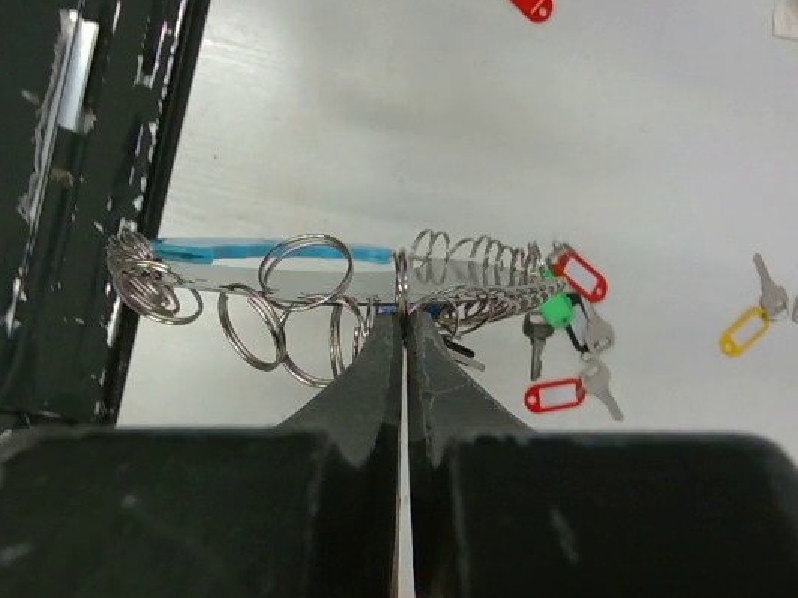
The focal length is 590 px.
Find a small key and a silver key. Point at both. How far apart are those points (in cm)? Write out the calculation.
Small key: pixel (776, 300), depth ≈ 47.5 cm
Silver key: pixel (596, 375), depth ≈ 44.9 cm
Difference across the image ≈ 16.6 cm
Depth difference = 47.5 - 44.9 = 2.6 cm
Distance = sqrt(difference across the image^2 + depth difference^2) = sqrt(16.6^2 + 2.6^2) = 16.8 cm
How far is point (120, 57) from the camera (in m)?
0.376
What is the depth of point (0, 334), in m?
0.367
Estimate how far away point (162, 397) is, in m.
0.392
